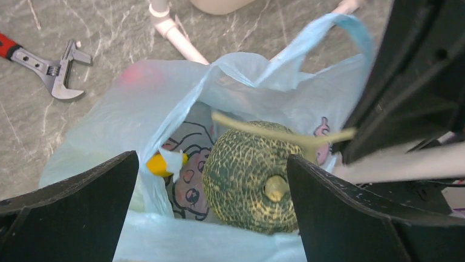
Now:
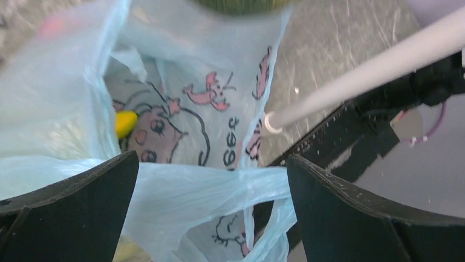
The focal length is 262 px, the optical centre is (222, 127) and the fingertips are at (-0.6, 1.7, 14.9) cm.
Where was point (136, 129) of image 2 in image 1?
[184, 168]
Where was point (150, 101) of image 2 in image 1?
[200, 143]
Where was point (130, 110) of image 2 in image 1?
[182, 150]
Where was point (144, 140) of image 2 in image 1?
[191, 179]
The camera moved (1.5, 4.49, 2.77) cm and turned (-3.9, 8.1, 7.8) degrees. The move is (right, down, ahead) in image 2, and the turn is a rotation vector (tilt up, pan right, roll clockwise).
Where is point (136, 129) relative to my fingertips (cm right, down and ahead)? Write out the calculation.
In image 1: (184, 168)
Lens distortion: small
Corrected for the turn = (184, 168) rotated by (3.9, -8.1, -7.8) degrees = (151, 158)
Parallax in y = 158 - 129 = 29 px
Pixels from centre = 158 - 127 = 31 px
Depth = (focal length * move down - pixels from centre * move ahead) / parallax = (262 * 4.49 - 31 * 2.77) / 29 = (1176.38 - 85.87) / 29 = 1090.51 / 29 = 37.6 cm
Right of the camera = (x - centre x) * depth / focal length = (136 - 222) * 37.6 / 262 = -12.3 cm
Down from the camera = (y - centre y) * depth / focal length = (129 - 127) * 37.6 / 262 = 0.3 cm
From the fingertips = (right, down, depth) - fingertips = (-12.3, 0.3, 37.6) - (-0.6, 1.7, 14.9) = (-11.7, -1.4, 22.7) cm
Would closing now pinch that exact spot? no
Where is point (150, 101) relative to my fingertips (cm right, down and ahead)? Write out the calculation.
In image 1: (200, 143)
Lens distortion: small
Corrected for the turn = (200, 143) rotated by (3.9, -8.1, -7.8) degrees = (163, 131)
Parallax in y = 131 - 101 = 30 px
Pixels from centre = 131 - 127 = 4 px
Depth = (focal length * move down - pixels from centre * move ahead) / parallax = (262 * 4.49 - 4 * 2.77) / 30 = (1176.38 - 11.08) / 30 = 1165.3 / 30 = 38.8 cm
Right of the camera = (x - centre x) * depth / focal length = (150 - 222) * 38.8 / 262 = -10.7 cm
Down from the camera = (y - centre y) * depth / focal length = (101 - 127) * 38.8 / 262 = -3.9 cm
From the fingertips = (right, down, depth) - fingertips = (-10.7, -3.9, 38.8) - (-0.6, 1.7, 14.9) = (-10.1, -5.6, 23.9) cm
Would closing now pinch that exact spot? no
